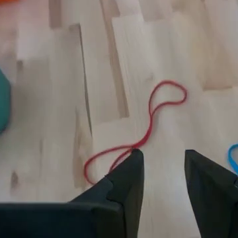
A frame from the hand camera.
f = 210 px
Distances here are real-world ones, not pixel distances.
The point at column 95, row 83 lies at a distance from the point at column 77, row 90 of about 2.3 centimeters.
Taking depth into account, the point at column 225, row 93 and the point at column 215, row 42 are 7.5 centimeters apart.
From the lens, the point at column 225, row 93 is about 23.1 centimeters away.
From the lens, the point at column 219, row 48 is about 25.6 centimeters away.
In camera coordinates, the point at column 215, row 42 has a depth of 26.1 centimeters.
The Euclidean distance from the point at column 114, row 78 to the point at column 218, row 36 measures 14.5 centimeters.
The range from the camera to the point at column 218, row 36 is 26.4 centimeters.
In camera coordinates, the point at column 114, row 78 has a depth of 26.1 centimeters.
